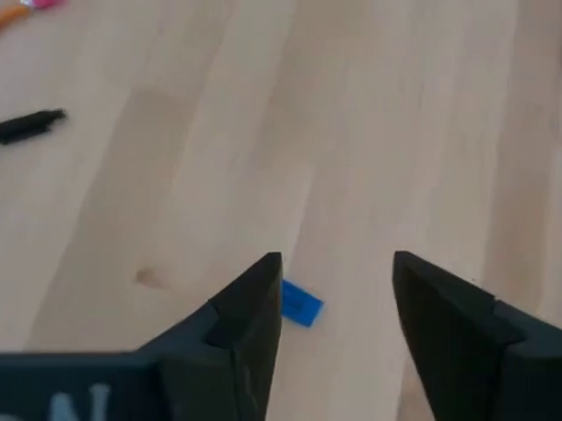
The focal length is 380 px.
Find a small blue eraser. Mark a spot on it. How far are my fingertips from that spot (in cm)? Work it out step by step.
Where the fingertips would meet: at (339, 273), depth ~ 10.9 cm
Small blue eraser: at (302, 301), depth ~ 25.1 cm
Forward = object depth - fingertip depth = 25.1 - 10.9 = 14.2 cm
Right of the fingertips ~ -1.0 cm
Down from the fingertips ~ 4.2 cm
Total distance = sqrt(forward**2 + right**2 + down**2) = sqrt(14.2**2 + (-1.0)**2 + 4.2**2) = 14.8 cm
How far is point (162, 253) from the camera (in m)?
0.25
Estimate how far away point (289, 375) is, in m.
0.24
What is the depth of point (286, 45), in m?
0.30
